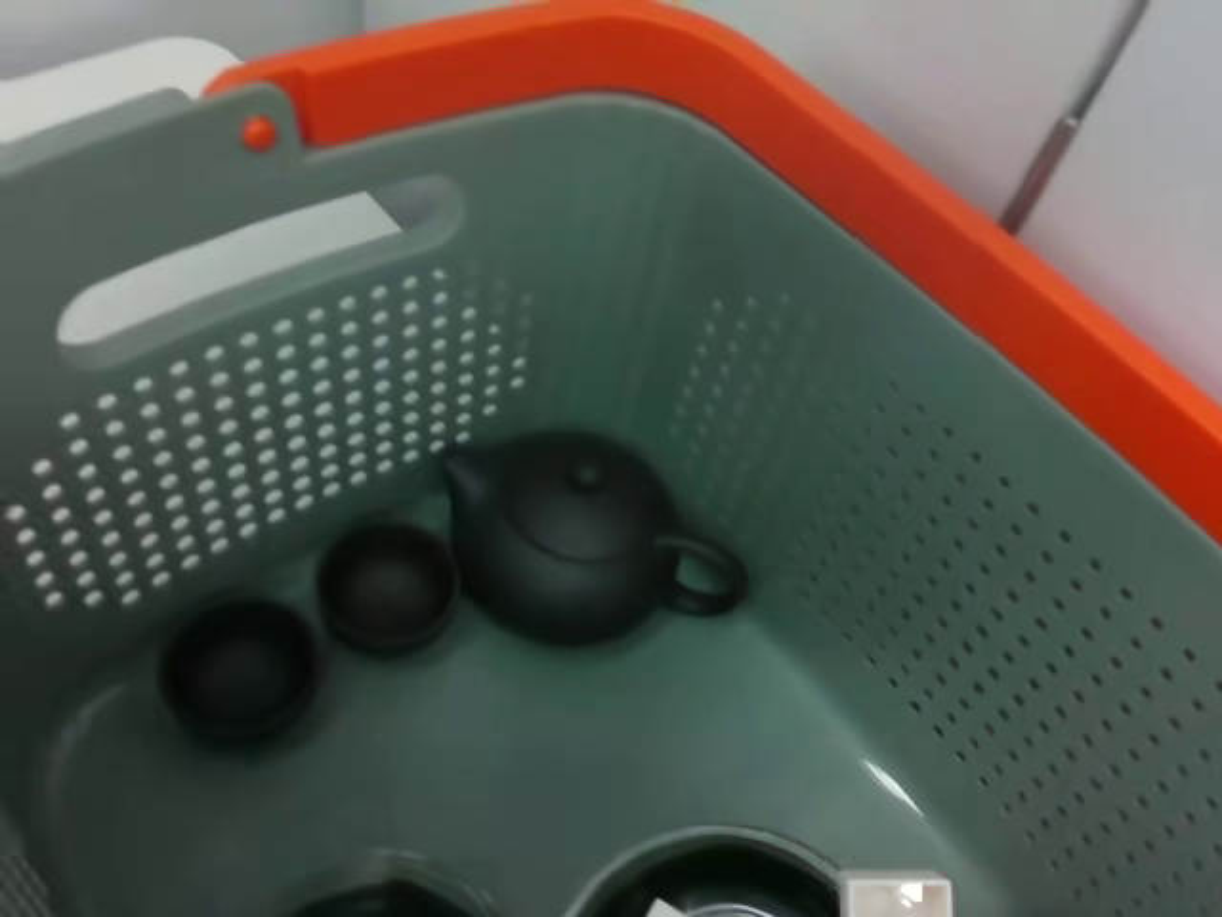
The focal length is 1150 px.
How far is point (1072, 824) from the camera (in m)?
0.350
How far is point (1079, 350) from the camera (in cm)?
27.8
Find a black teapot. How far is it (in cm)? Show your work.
Location: (569, 539)
Opposite edges: (573, 431), (615, 635)
Size in pixels = sqrt((615 - 573)**2 + (635 - 431)**2) = 208 px
Real size ~ 7.4 cm
Distance = focal length * real size / size in pixels = 1150 * 7.4 / 208 = 40.9 cm
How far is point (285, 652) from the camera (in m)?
0.385
